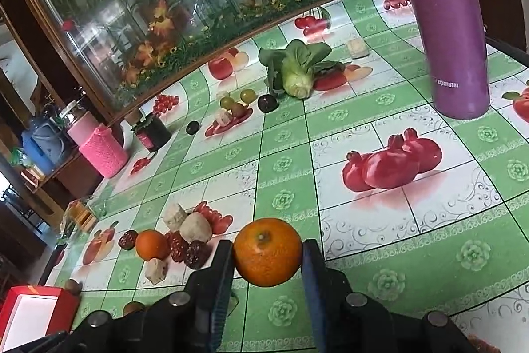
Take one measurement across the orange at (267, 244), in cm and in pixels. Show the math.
Physical size ≈ 3.1 cm
Endpoints: (267, 218), (267, 286)
Size in pixels = 286 - 218 = 68 px
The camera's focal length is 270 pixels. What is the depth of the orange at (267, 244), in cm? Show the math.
Depth = focal length · physical size / size in pixels = 270 · 3.1 / 68 = 12.3 cm
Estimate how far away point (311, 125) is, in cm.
30.3
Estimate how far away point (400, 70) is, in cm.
30.5
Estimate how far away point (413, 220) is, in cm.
16.3
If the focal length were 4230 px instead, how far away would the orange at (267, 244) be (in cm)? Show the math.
Depth = focal length · physical size / size in pixels = 4230 · 3.1 / 68 = 192.8 cm
